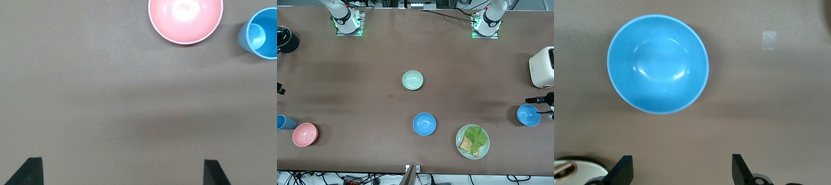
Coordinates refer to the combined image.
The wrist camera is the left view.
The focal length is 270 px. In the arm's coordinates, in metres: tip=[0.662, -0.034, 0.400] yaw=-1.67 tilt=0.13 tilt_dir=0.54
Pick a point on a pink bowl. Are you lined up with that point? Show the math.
Pink bowl: at (186, 6)
Where the gripper would land: (151, 92)
Gap right in the image ≈ 0.070 m
Gap up in the image ≈ 0.170 m
Image right, in the arm's axes = (cos(yaw), sin(yaw)) = (cos(-1.67), sin(-1.67)) = (-0.099, -0.995)
Image up, in the arm's axes = (-sin(yaw), cos(yaw)) = (0.995, -0.099)
Move = gap right * image right + gap up * image up = 0.070 * (-0.099, -0.995) + 0.170 * (0.995, -0.099) = (0.162, -0.086) m
New position = tip + move = (0.662, -0.034) + (0.162, -0.086) = (0.824, -0.120) m
Distance to move = sqrt(0.162^2 + (-0.086)^2) = 0.183 m
Lined up (within 0.02 m)? 0.183 >= 0.02, so no
